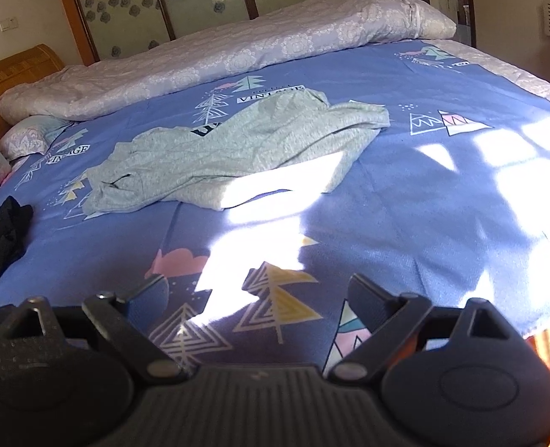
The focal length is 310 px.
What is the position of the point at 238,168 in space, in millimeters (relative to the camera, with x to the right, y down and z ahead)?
(-50, -76, 431)

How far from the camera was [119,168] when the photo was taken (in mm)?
523

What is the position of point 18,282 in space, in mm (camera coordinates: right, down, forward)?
(-387, 97, 358)

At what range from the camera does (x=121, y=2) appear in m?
1.70

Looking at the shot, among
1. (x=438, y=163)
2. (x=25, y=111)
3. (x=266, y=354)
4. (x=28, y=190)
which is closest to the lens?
(x=266, y=354)

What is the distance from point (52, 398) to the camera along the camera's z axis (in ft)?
0.13

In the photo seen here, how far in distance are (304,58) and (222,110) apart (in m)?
0.37

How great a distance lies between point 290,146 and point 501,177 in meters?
0.28

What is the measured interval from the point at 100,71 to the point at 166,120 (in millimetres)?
1004

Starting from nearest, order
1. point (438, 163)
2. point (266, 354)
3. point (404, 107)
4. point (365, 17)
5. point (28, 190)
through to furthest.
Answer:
1. point (266, 354)
2. point (438, 163)
3. point (404, 107)
4. point (28, 190)
5. point (365, 17)

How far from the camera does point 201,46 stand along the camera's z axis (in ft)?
3.69

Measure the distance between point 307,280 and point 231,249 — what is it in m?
0.09

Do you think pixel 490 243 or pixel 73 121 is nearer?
pixel 490 243

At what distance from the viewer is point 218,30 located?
1.27 meters

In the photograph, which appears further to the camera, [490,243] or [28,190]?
[28,190]

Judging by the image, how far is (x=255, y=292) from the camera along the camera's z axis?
11.00 inches

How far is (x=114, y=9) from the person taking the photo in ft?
5.66

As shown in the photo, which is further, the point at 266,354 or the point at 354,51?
the point at 354,51

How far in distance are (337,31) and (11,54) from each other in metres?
1.78

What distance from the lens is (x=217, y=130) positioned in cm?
52.2

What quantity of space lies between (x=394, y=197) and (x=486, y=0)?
6.351ft

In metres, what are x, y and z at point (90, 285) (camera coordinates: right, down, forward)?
(-0.222, 0.079, 0.333)

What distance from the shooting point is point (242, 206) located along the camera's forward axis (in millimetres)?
376
